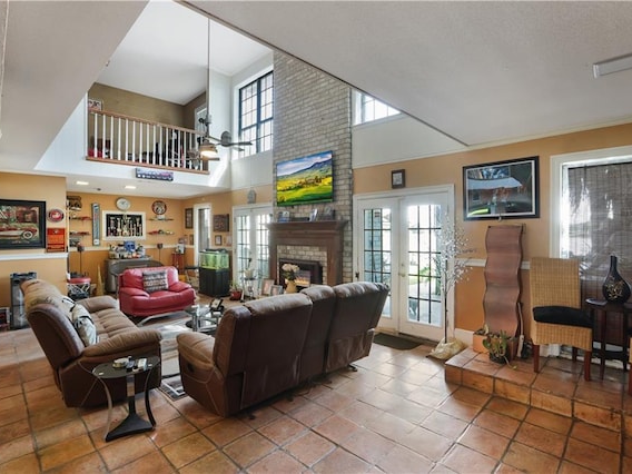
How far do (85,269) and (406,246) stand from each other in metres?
7.83

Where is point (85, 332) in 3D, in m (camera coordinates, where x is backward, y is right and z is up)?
(-3.00, -2.03, -0.84)

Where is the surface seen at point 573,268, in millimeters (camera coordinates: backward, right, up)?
(-3277, 2546, -315)

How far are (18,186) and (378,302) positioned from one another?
6210 millimetres

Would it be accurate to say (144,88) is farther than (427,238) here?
Yes

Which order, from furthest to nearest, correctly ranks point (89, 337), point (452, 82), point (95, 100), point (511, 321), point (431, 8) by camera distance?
1. point (95, 100)
2. point (511, 321)
3. point (89, 337)
4. point (452, 82)
5. point (431, 8)

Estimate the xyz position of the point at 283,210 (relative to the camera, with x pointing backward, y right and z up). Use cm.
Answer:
(-664, -64, 51)

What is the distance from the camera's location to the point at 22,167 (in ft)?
17.3

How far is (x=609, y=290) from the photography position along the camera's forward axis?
3.01 m

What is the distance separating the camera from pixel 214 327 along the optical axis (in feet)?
15.3

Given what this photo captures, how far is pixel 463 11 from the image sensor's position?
63.6 inches

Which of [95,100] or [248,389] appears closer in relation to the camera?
[248,389]

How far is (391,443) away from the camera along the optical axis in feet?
7.86

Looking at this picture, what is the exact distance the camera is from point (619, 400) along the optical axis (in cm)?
263

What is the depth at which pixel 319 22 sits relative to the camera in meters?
1.74

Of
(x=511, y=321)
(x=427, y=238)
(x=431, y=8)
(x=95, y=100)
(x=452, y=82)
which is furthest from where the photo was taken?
(x=95, y=100)

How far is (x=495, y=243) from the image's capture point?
3840mm

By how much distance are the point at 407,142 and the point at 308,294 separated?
2915 millimetres

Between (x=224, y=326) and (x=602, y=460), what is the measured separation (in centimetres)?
271

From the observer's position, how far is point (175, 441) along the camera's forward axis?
96.2 inches

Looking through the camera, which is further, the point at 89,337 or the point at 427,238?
the point at 427,238

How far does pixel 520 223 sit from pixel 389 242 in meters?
1.73

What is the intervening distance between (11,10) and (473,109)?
3.12 m
